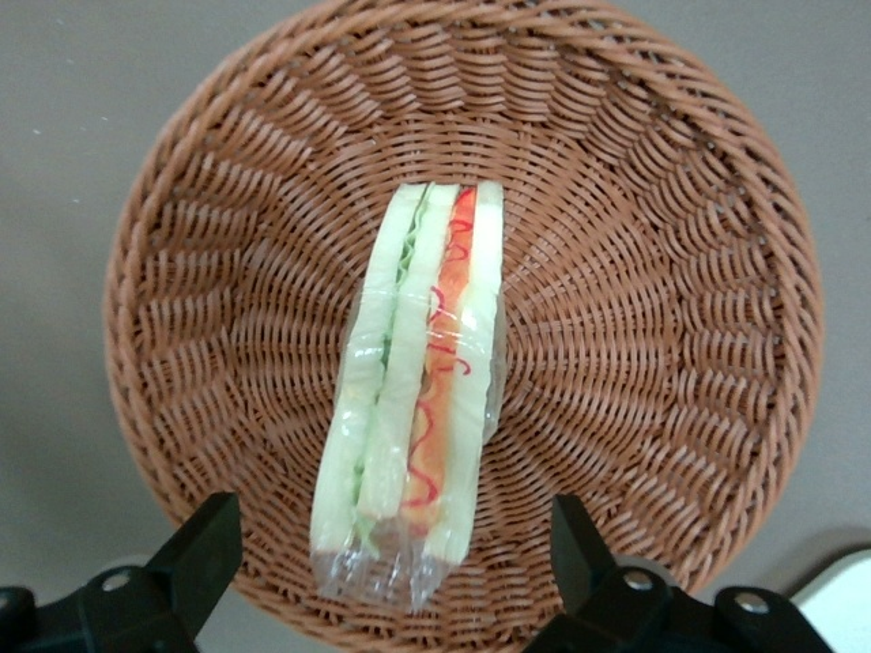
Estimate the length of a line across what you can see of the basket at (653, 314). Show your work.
Actual size ≈ 28.8 cm
Edges: (105, 326), (821, 326)
Size in the image = 821 − 105 = 716 px
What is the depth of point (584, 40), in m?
0.18
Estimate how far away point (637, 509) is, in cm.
25.2
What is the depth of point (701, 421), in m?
0.24
